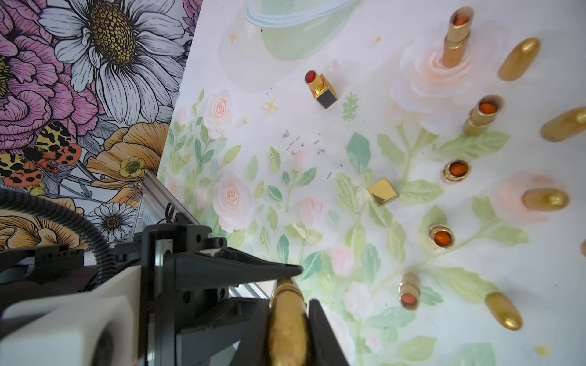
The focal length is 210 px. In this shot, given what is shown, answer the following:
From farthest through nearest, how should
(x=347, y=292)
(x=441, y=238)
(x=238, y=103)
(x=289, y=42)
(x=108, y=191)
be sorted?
(x=108, y=191) → (x=238, y=103) → (x=289, y=42) → (x=347, y=292) → (x=441, y=238)

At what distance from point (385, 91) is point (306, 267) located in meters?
0.251

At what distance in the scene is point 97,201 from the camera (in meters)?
0.540

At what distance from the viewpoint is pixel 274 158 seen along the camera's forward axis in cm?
35.1

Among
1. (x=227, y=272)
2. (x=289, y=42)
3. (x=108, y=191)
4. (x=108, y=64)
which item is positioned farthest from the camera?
(x=108, y=191)

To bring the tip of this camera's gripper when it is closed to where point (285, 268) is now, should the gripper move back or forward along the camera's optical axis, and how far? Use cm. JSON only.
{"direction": "forward", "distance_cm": 4.2}

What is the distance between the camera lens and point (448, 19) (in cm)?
22.8

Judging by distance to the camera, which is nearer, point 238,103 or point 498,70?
point 498,70

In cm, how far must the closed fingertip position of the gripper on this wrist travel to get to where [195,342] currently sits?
7.1

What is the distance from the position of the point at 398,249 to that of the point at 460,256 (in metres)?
0.058

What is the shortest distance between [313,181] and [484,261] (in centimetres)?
20.7

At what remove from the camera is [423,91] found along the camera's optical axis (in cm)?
23.9

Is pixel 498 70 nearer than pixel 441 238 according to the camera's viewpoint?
No

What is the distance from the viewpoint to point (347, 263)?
0.279m

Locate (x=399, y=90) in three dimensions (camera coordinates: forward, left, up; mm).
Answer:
(252, -138, 116)

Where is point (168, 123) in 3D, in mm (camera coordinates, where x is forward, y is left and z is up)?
(585, 341, 180)

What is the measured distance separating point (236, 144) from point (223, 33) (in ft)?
0.757

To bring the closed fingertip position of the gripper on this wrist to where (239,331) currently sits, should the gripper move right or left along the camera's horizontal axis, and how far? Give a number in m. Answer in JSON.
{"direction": "left", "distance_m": 0.031}

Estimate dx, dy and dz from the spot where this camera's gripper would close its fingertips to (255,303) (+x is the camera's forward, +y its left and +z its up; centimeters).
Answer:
(6.0, 2.5, -2.8)

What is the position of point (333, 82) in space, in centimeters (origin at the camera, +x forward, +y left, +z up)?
(29.9, -6.7, 14.8)

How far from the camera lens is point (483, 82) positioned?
21.1 cm

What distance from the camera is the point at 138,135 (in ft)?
1.786

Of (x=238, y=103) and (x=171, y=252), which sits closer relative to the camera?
(x=171, y=252)

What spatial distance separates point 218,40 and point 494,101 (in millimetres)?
482

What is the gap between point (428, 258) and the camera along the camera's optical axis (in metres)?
0.231

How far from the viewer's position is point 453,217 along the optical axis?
0.221 m

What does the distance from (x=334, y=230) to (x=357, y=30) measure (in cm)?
26.1
